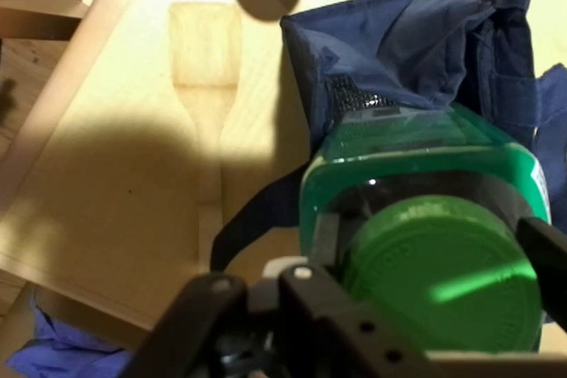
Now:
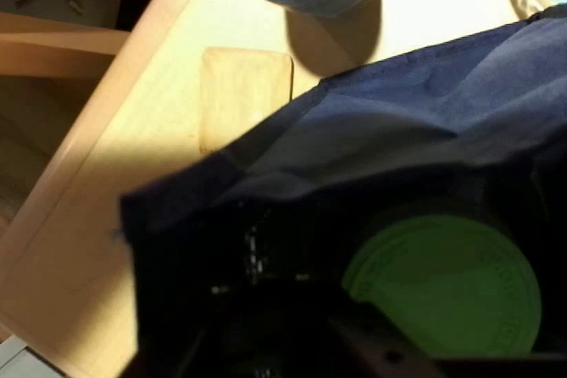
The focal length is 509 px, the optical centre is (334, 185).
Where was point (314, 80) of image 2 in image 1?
[258, 23]
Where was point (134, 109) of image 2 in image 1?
[110, 58]
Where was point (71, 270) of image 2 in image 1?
[63, 201]
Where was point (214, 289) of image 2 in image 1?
on the gripper
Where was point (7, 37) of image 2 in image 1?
out of view
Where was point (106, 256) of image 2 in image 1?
[96, 184]
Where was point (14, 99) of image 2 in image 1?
out of view
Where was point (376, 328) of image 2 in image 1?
on the gripper
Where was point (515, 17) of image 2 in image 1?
out of view
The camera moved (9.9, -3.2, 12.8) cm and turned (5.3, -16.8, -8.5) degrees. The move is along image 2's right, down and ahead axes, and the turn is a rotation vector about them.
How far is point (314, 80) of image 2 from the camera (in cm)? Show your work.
Same point in image 1: (258, 23)
Lens distortion: small
Without the rotation = (258, 23) rotated by (-5.3, 16.8, 8.5) degrees = (429, 75)
Parallax in x = 429 - 314 = 115 px
Pixels from centre = 429 - 334 = 95 px
Depth = (focal length * move right - pixels from centre * move ahead) / parallax = (509 * 9.9 - 95 * 12.8) / 115 = (5039.1 - 1216) / 115 = 3823.1 / 115 = 33.2 cm
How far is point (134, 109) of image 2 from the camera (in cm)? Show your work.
Same point in image 1: (110, 58)
Lens distortion: small
Without the rotation = (110, 58) rotated by (-5.3, 16.8, 8.5) degrees = (290, 96)
Parallax in x = 290 - 134 = 156 px
Pixels from centre = 290 - 334 = -44 px
Depth = (focal length * move right - pixels from centre * move ahead) / parallax = (509 * 9.9 - (-44) * 12.8) / 156 = (5039.1 - (-563.2)) / 156 = 5602.3 / 156 = 35.9 cm
